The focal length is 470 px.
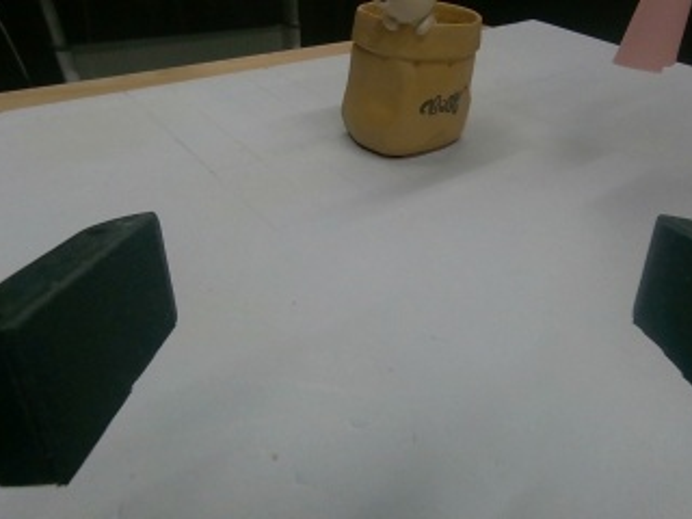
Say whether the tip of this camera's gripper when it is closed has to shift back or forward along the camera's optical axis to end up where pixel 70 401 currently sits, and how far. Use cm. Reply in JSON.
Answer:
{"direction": "back", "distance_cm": 4.3}

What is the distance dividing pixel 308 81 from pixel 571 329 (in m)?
0.310

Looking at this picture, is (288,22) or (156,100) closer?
(156,100)

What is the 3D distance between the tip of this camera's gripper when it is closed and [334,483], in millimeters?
77

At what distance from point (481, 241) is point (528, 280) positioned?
0.033 meters

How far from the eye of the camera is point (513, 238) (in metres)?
0.233

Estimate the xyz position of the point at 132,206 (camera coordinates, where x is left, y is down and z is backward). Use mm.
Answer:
(108, -27, -248)

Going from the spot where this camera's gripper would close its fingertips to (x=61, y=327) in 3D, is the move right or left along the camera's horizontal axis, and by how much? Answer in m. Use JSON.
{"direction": "left", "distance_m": 0.049}

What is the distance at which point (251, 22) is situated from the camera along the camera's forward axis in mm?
1728

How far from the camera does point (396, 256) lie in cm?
21.9

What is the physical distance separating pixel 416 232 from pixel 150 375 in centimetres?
13.5

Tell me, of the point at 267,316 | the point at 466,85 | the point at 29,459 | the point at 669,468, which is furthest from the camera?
the point at 466,85

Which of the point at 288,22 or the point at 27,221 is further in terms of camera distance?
the point at 288,22

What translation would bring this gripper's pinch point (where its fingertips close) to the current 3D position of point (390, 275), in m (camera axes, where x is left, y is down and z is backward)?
(-0.007, 0.012, -0.102)

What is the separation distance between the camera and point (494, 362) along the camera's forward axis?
17.1cm

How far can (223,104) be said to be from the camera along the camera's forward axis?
0.357 metres

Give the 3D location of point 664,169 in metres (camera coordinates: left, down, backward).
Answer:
(-0.214, -0.060, -0.297)

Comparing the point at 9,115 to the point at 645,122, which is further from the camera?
the point at 645,122

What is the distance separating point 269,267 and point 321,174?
87 mm

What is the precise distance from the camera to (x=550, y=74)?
441 mm

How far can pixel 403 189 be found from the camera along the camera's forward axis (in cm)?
26.8

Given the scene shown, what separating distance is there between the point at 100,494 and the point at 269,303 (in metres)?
0.084

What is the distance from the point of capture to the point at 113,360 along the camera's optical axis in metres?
0.073

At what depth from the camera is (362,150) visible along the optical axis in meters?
0.305

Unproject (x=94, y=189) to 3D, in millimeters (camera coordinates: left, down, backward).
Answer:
(133, -37, -259)

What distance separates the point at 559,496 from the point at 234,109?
317 mm

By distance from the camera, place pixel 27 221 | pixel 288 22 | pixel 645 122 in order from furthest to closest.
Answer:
1. pixel 288 22
2. pixel 645 122
3. pixel 27 221
